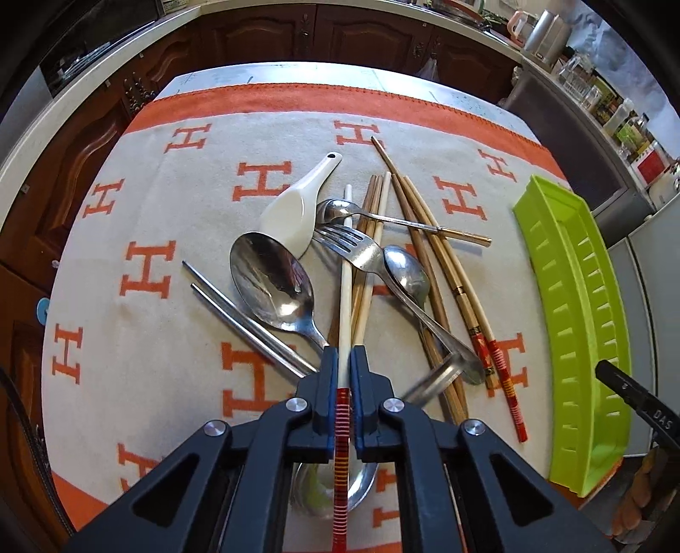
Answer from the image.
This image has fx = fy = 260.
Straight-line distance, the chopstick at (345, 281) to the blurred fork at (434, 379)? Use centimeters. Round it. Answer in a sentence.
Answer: Going straight from the chopstick at (345, 281) to the blurred fork at (434, 379) covers 8 centimeters.
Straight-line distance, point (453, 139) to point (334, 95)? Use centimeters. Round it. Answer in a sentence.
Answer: Going straight from point (453, 139) to point (334, 95) covers 15 centimeters.
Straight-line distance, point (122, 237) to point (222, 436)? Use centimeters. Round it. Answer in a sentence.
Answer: Going straight from point (122, 237) to point (222, 436) covers 19 centimeters.
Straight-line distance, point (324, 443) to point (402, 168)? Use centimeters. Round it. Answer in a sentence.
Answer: Going straight from point (324, 443) to point (402, 168) covers 22 centimeters.
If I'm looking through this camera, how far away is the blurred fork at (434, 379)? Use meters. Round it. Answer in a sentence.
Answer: Relative to the camera, the blurred fork at (434, 379) sits at a depth of 0.14 meters.
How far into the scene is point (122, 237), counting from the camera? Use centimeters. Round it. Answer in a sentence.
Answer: In camera coordinates, point (122, 237) has a depth of 16 centimeters.
